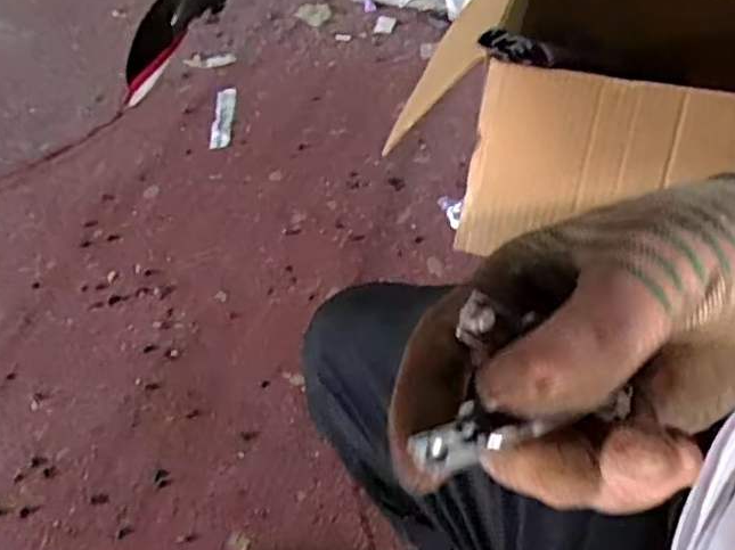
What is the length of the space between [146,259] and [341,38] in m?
0.849

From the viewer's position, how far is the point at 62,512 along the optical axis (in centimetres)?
93.1

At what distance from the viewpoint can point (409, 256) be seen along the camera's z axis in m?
1.236

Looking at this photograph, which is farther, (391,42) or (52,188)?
(391,42)

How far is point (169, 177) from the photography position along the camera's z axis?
1430mm

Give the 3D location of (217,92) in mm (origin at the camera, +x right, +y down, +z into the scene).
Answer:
(-351, -426, 1630)

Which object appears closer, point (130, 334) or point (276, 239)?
point (130, 334)

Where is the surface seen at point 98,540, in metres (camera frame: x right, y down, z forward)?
(-0.350, 0.345, 0.897)

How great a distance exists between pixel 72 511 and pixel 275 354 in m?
0.357

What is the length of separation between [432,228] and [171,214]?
0.503m

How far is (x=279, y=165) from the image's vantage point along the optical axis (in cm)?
142.1

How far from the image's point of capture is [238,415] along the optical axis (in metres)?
1.023

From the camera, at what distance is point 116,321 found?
1158mm

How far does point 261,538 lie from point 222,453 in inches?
5.69

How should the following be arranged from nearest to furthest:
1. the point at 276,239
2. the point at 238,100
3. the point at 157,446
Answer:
the point at 157,446
the point at 276,239
the point at 238,100

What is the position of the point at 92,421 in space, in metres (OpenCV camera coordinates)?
(-0.409, 0.219, 1.030)

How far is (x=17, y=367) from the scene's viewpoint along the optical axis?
1.100m

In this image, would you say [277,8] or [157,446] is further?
[277,8]

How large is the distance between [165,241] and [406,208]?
1.483ft

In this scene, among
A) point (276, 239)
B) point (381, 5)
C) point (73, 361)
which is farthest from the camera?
point (381, 5)

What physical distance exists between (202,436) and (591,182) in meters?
0.694

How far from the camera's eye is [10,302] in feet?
3.915

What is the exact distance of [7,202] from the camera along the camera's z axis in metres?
1.362
